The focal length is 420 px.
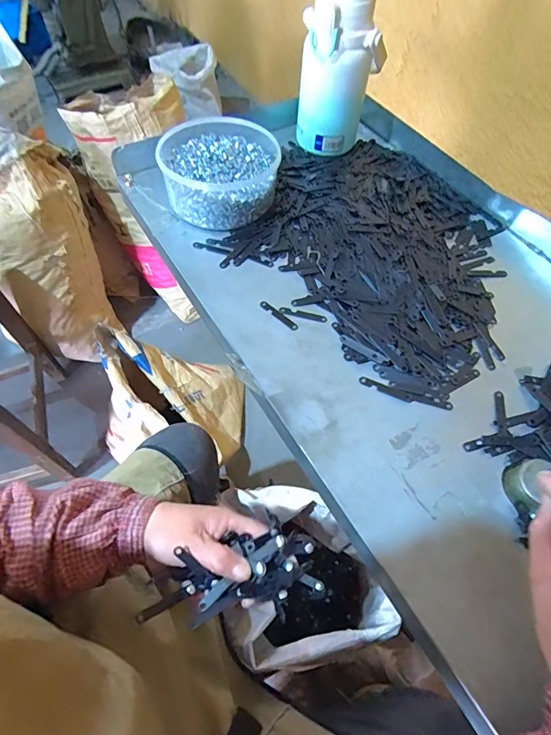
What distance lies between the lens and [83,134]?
1130mm

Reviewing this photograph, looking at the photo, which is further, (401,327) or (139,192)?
(139,192)

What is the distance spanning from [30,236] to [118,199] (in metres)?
0.37

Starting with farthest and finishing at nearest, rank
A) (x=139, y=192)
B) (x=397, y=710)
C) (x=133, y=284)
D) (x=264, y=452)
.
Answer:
1. (x=133, y=284)
2. (x=264, y=452)
3. (x=139, y=192)
4. (x=397, y=710)

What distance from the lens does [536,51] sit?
107.7cm

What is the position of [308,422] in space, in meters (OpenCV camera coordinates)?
(0.031, 0.051, 0.384)

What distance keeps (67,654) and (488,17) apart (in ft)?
5.28

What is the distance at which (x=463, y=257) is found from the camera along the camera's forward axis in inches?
19.95

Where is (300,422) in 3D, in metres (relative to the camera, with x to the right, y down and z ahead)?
(0.023, 0.051, 0.385)

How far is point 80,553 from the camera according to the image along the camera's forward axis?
360mm

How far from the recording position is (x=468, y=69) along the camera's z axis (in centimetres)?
125.4

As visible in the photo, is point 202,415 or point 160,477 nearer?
point 160,477

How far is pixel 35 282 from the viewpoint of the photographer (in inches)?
43.25

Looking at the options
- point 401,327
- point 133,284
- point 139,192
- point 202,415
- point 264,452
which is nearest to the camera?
point 401,327

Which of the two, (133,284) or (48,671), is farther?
(133,284)

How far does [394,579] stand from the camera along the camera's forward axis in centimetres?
32.0

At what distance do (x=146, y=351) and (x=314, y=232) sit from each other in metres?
0.71

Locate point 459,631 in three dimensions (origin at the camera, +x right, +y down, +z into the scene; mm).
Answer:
(132, 190, 303)

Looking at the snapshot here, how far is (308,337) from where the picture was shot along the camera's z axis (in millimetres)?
438

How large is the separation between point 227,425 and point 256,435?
0.11 m

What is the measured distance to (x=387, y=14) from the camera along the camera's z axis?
4.464 feet

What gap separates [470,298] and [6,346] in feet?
4.59

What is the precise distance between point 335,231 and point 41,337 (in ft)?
3.38
